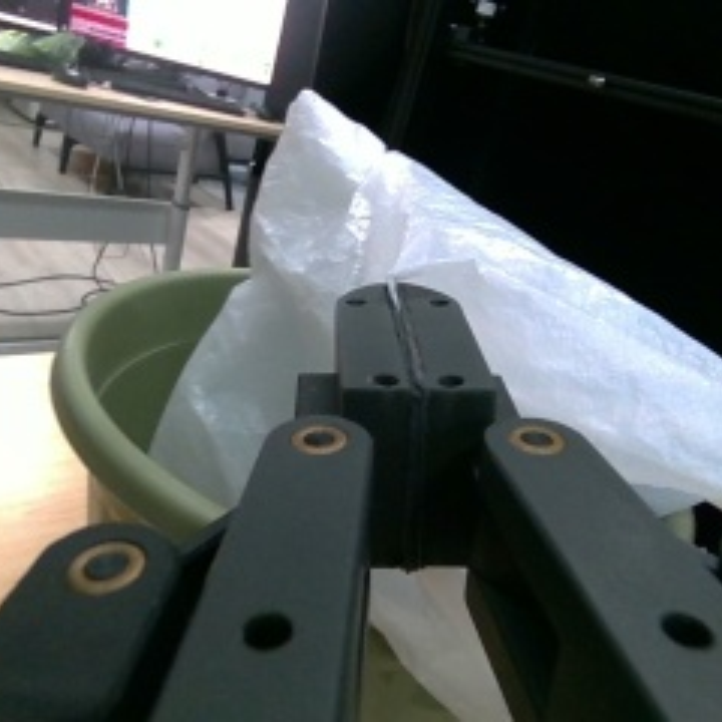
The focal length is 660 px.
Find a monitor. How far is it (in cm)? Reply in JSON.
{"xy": [203, 37], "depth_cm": 184.0}
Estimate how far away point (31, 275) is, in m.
2.270
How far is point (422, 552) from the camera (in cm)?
9.3
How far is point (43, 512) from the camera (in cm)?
40.9
